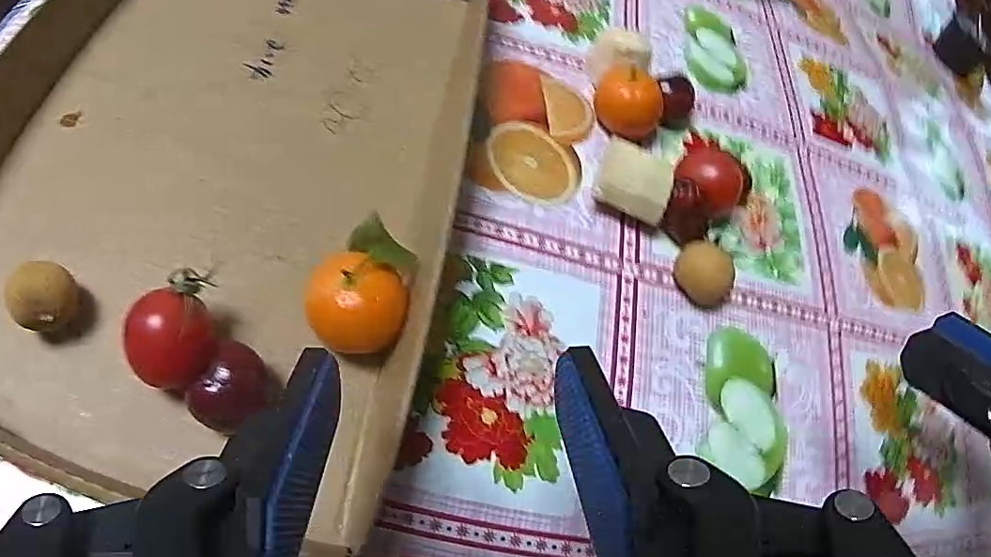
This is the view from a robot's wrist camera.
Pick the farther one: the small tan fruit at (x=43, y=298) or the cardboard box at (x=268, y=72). cardboard box
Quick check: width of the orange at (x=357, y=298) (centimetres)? 3.4
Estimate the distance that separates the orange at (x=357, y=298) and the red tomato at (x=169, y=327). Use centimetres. 6.1
